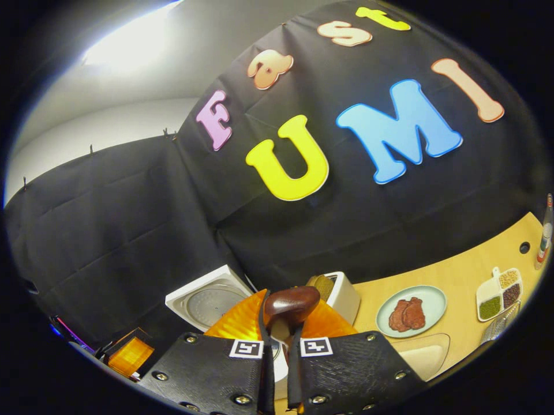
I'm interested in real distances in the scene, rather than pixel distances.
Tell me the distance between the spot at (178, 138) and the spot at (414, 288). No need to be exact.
Approximately 134 centimetres.
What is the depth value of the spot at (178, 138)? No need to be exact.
The depth is 92 centimetres.
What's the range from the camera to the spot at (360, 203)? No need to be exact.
Roughly 56 centimetres from the viewpoint.
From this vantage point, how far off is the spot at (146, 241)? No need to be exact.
The spot at (146, 241) sits about 100 centimetres away.
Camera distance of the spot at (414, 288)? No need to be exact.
About 39 centimetres from the camera.
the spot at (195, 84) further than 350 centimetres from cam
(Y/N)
N
